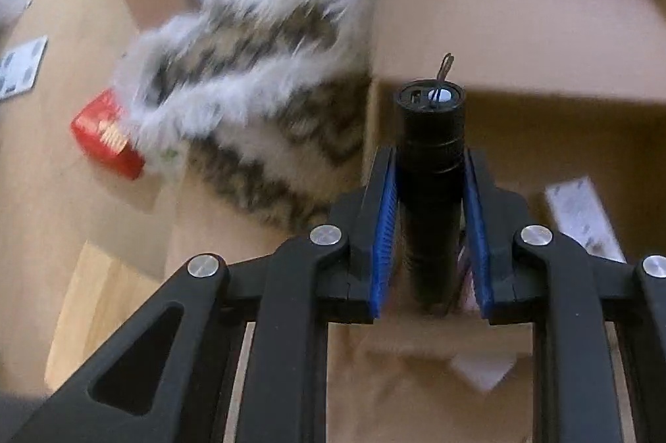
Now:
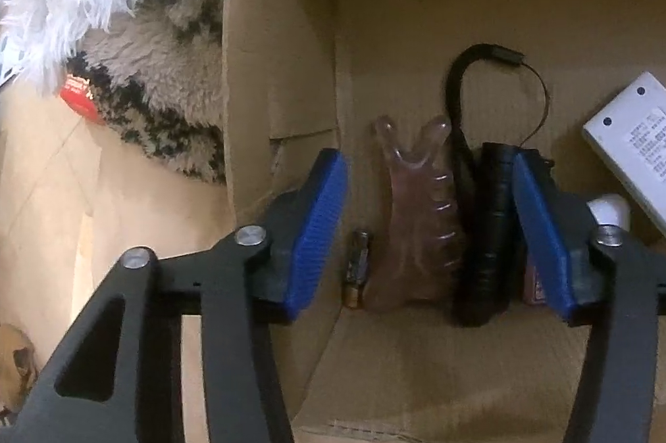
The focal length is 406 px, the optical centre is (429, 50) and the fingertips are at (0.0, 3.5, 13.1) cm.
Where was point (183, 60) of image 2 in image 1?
[294, 156]
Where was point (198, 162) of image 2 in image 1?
[279, 214]
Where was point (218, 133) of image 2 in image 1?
[297, 199]
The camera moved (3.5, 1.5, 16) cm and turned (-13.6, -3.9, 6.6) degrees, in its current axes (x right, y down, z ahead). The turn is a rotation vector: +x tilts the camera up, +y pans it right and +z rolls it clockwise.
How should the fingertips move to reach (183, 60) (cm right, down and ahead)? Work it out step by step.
In image 1: (294, 156)
Lens distortion: too large to triangulate
Depth by eye ≈ 16.6 cm
Right of the camera ≈ -11.6 cm
Down from the camera ≈ 0.5 cm
From the fingertips = (right, down, depth) − fingertips = (-11.6, 0.5, 16.6) − (0.0, 3.5, 13.1) = (-11.6, -3.0, 3.5) cm
Between the fingers? no
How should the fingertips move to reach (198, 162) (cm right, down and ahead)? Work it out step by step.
In image 1: (279, 214)
Lens distortion: too large to triangulate
Depth by eye ≈ 19.9 cm
Right of the camera ≈ -13.2 cm
Down from the camera ≈ 6.4 cm
From the fingertips = (right, down, depth) − fingertips = (-13.2, 6.4, 19.9) − (0.0, 3.5, 13.1) = (-13.2, 2.9, 6.8) cm
Between the fingers? no
